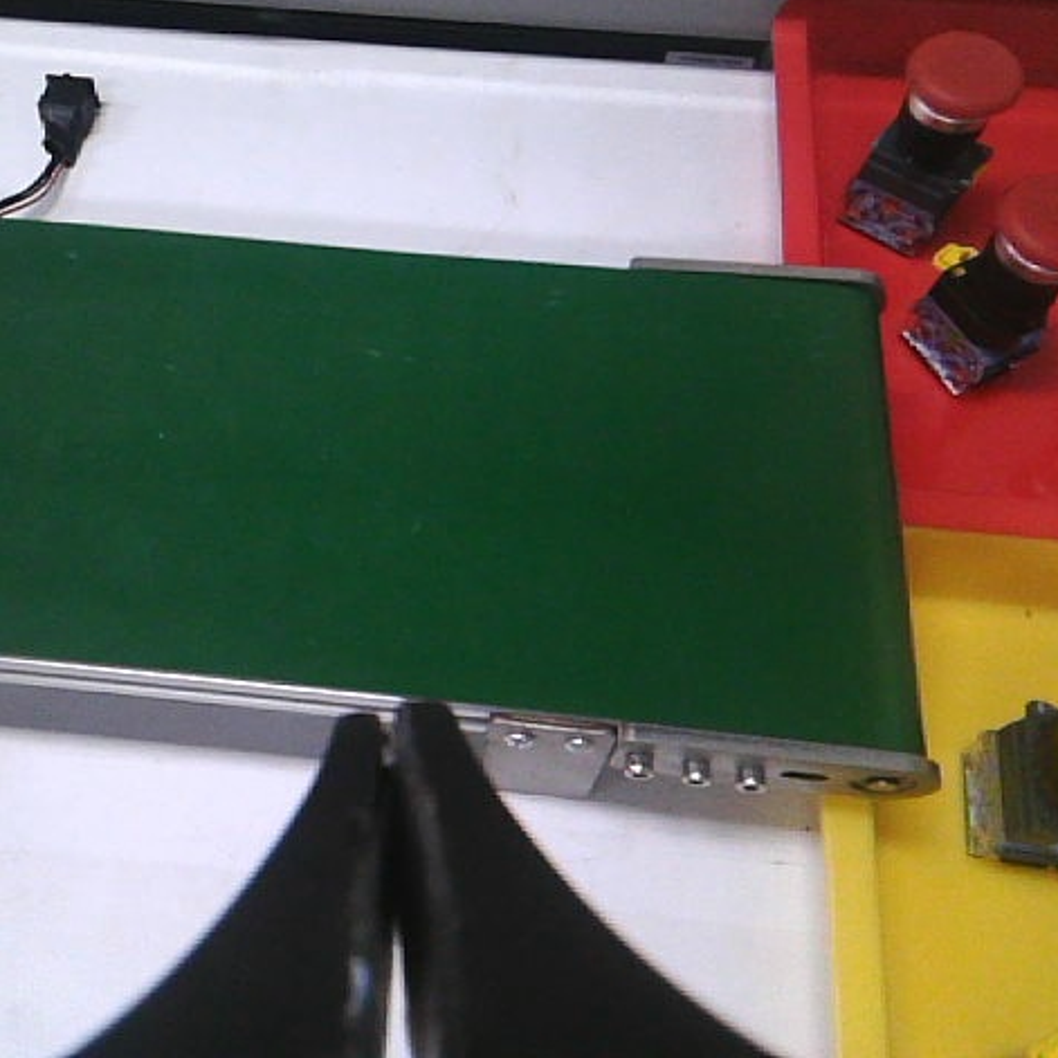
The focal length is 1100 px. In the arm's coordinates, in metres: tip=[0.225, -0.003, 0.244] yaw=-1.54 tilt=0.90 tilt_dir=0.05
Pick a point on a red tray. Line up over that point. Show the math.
Red tray: pixel (1009, 457)
Where the gripper would land: (430, 997)
Error right in the image ≈ 0.210 m
Error up in the image ≈ 0.180 m
Image right, in the arm's axes = (cos(yaw), sin(yaw)) = (cos(-1.54), sin(-1.54)) = (0.031, -1.000)
Image up, in the arm's axes = (-sin(yaw), cos(yaw)) = (1.000, 0.031)
Move = error right · image right + error up · image up = 0.210 · (0.031, -1.000) + 0.180 · (1.000, 0.031) = (0.187, -0.204) m
New position = tip + move = (0.225, -0.003) + (0.187, -0.204) = (0.412, -0.207) m
Distance to move = √(0.187² + (-0.204)²) = 0.277 m
Lined up already (within 0.02 m)? 0.277 ≥ 0.02, so no
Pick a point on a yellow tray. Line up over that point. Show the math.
Yellow tray: pixel (964, 958)
Where the gripper would land: (430, 997)
Error right in the image ≈ 0.154 m
Error up in the image ≈ 0.016 m
Image right, in the arm's axes = (cos(yaw), sin(yaw)) = (cos(-1.54), sin(-1.54)) = (0.031, -1.000)
Image up, in the arm's axes = (-sin(yaw), cos(yaw)) = (1.000, 0.031)
Move = error right · image right + error up · image up = 0.154 · (0.031, -1.000) + 0.016 · (1.000, 0.031) = (0.021, -0.154) m
New position = tip + move = (0.225, -0.003) + (0.021, -0.154) = (0.246, -0.157) m
Distance to move = √(0.021² + (-0.154)²) = 0.155 m
Lined up already (within 0.02 m)? 0.155 ≥ 0.02, so no
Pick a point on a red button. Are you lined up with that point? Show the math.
Red button: pixel (964, 75)
Where the gripper would land: (430, 997)
Error right in the image ≈ 0.190 m
Error up in the image ≈ 0.282 m
Image right, in the arm's axes = (cos(yaw), sin(yaw)) = (cos(-1.54), sin(-1.54)) = (0.031, -1.000)
Image up, in the arm's axes = (-sin(yaw), cos(yaw)) = (1.000, 0.031)
Move = error right · image right + error up · image up = 0.190 · (0.031, -1.000) + 0.282 · (1.000, 0.031) = (0.288, -0.181) m
New position = tip + move = (0.225, -0.003) + (0.288, -0.181) = (0.513, -0.184) m
Distance to move = √(0.288² + (-0.181)²) = 0.340 m
Lined up (within 0.02 m)? 0.340 ≥ 0.02, so no
